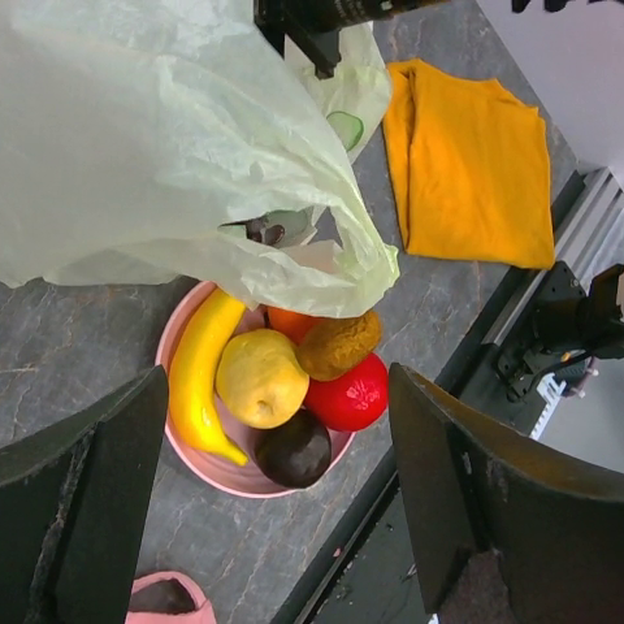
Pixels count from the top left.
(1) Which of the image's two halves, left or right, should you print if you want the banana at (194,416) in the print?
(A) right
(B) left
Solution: B
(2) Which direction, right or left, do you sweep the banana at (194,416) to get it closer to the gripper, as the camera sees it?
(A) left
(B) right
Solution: B
